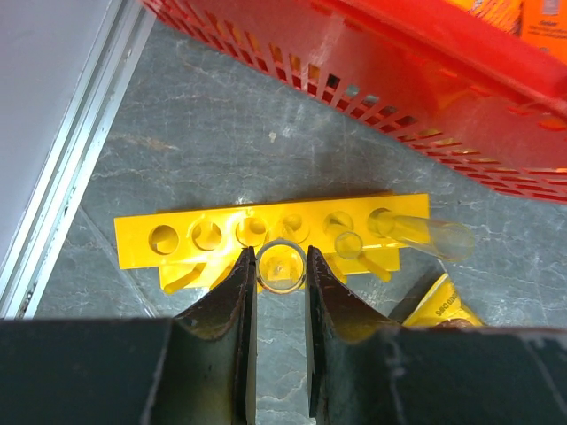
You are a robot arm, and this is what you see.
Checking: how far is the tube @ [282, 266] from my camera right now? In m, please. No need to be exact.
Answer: 0.13 m.
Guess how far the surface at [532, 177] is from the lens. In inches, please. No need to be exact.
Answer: 9 in.
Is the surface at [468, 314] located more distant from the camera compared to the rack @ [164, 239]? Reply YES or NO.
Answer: YES.
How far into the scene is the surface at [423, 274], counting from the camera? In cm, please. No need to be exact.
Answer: 35 cm.
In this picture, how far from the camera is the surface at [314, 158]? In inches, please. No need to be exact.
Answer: 13 in.
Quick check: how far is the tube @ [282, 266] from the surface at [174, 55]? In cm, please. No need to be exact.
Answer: 29 cm.
